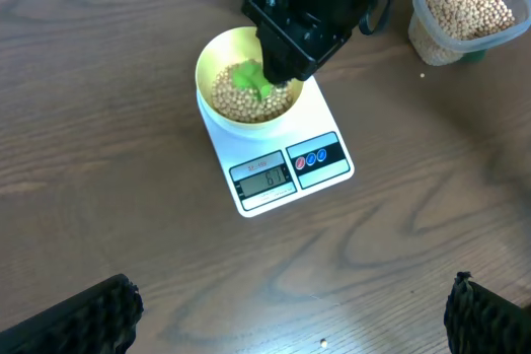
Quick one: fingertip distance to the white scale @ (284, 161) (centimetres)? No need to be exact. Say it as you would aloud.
thirty-one centimetres
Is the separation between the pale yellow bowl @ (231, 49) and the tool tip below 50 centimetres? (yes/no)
yes
